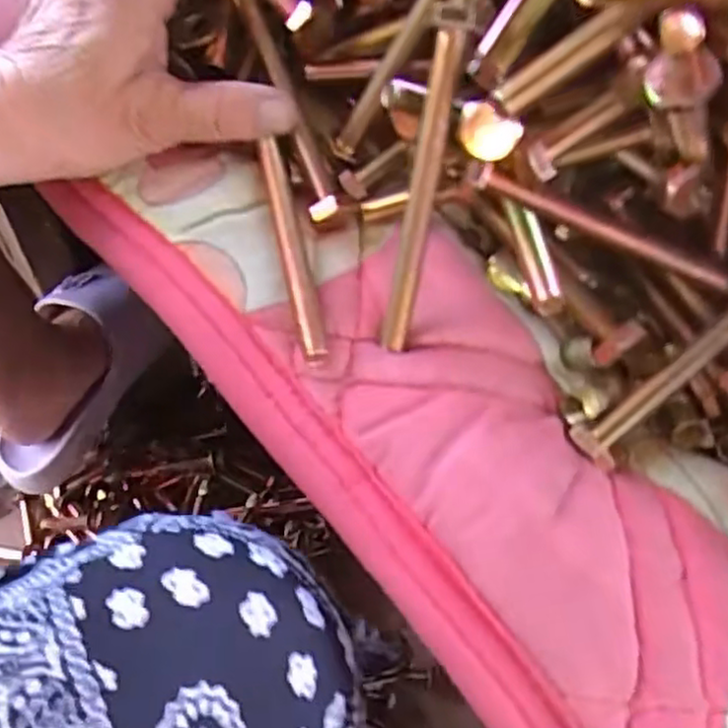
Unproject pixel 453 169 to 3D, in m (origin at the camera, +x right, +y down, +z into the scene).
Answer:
(0.031, -0.068, 0.244)

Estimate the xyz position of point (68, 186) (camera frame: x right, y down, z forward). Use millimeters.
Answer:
(-116, -69, 273)

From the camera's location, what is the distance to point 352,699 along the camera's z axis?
20.5 centimetres

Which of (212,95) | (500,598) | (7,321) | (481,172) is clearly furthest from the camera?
(7,321)

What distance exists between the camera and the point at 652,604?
19.6cm

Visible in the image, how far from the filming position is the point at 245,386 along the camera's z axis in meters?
0.227

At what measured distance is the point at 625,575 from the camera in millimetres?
197

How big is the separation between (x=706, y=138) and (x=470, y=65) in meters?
0.075

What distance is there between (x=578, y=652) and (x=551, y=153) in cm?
14.5

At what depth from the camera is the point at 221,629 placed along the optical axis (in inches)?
7.13

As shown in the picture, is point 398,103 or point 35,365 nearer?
point 398,103

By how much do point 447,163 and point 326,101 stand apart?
0.218ft

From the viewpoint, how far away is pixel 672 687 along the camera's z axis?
18.6 cm

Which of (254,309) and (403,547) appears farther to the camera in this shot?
(254,309)

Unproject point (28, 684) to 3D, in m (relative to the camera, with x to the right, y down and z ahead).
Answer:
(-0.082, 0.078, 0.169)

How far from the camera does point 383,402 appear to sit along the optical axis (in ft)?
0.731

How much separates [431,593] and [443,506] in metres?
0.024

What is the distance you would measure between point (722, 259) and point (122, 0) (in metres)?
0.223

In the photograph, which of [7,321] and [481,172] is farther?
[7,321]

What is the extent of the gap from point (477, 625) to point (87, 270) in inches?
19.61

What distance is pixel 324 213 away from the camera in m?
0.252

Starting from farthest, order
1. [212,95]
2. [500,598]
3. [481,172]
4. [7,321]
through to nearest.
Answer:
[7,321] > [212,95] > [481,172] > [500,598]

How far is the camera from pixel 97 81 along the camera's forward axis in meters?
0.241
